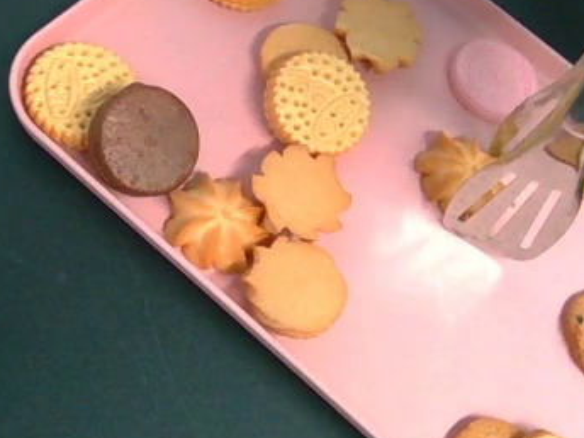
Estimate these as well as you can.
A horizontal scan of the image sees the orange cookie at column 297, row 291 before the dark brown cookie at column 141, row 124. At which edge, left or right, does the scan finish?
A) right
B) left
B

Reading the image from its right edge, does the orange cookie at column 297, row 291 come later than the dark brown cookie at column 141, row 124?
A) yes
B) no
B

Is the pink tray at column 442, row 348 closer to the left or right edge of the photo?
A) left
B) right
B

